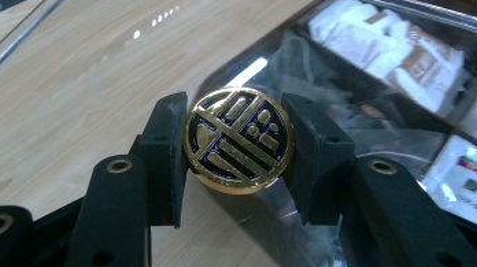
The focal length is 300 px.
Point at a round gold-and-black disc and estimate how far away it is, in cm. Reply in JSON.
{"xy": [239, 137], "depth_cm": 9.1}
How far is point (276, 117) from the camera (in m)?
0.092
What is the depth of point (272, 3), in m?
0.331
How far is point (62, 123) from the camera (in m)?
0.243
